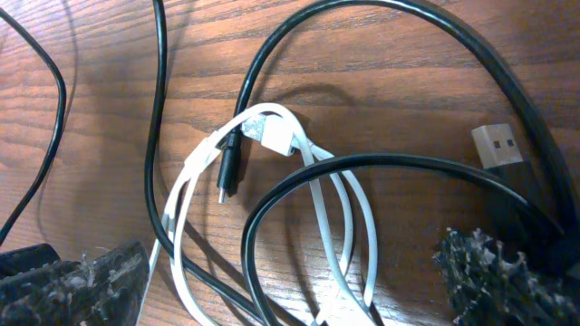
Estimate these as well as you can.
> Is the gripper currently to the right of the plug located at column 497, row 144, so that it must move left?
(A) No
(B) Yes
A
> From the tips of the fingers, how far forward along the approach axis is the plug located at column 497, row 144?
0.015 meters
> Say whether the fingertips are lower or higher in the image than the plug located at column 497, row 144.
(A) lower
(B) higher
A
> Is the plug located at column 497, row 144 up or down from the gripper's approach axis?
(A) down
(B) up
B
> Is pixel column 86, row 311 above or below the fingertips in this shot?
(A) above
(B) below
B
